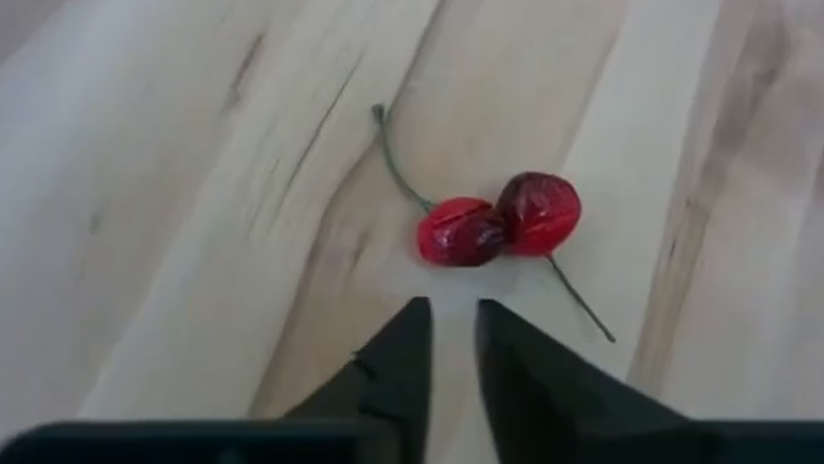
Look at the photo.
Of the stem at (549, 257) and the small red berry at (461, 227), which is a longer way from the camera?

The stem, it's more distant.

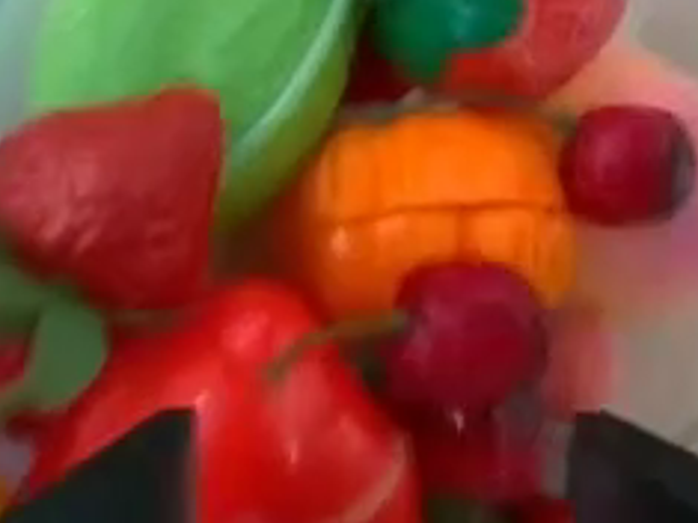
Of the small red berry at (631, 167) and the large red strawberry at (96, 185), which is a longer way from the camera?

The small red berry, it's more distant.

